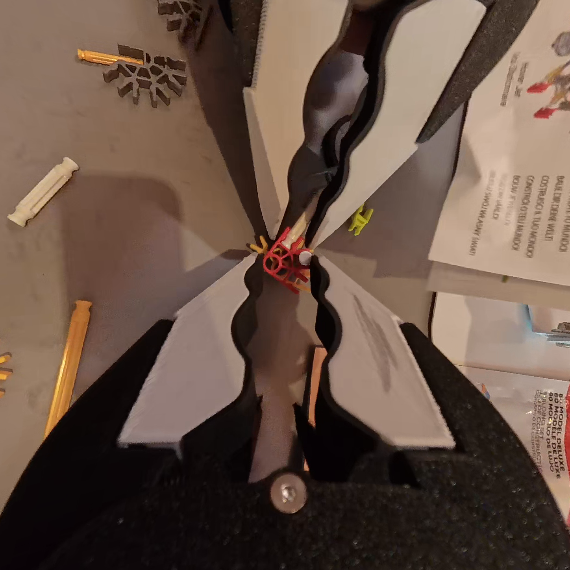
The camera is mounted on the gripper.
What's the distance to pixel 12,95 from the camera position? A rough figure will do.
about 13 cm

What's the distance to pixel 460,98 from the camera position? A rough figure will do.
about 11 cm

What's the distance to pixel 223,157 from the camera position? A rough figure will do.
about 16 cm

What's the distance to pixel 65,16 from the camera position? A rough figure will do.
about 14 cm

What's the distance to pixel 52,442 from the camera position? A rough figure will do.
about 6 cm

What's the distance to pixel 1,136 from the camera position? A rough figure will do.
about 13 cm

